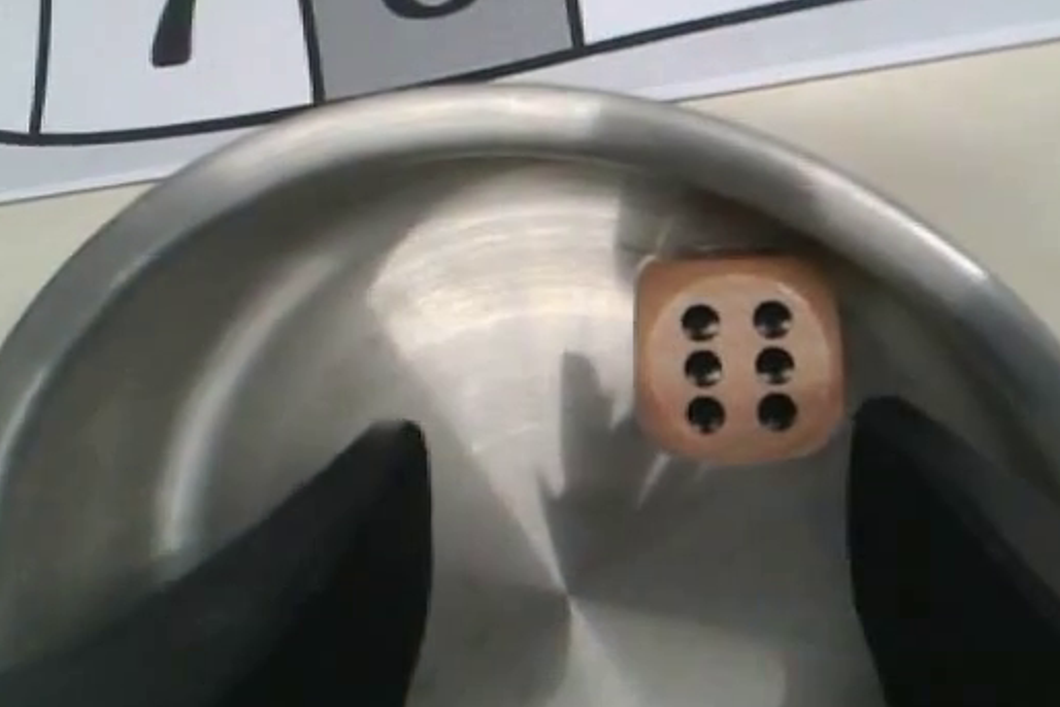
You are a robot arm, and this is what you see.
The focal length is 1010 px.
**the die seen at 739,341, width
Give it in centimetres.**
That'd be about 2.8 centimetres.

